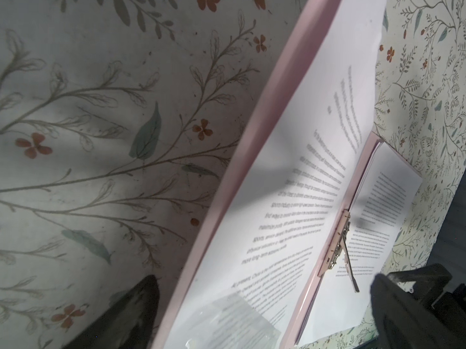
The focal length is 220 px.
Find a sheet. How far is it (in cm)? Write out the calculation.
Location: (390, 183)
Endpoints: (325, 336), (401, 157)
Size in pixels = √((401 − 325)² + (336 − 157)²) = 194 px
Physical size ≈ 31.2 cm
Depth = focal length × physical size ÷ size in pixels = 220 × 31.2 ÷ 194 = 35.4 cm
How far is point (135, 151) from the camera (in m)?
0.14
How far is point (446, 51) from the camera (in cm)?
36.2
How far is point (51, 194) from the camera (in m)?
0.12
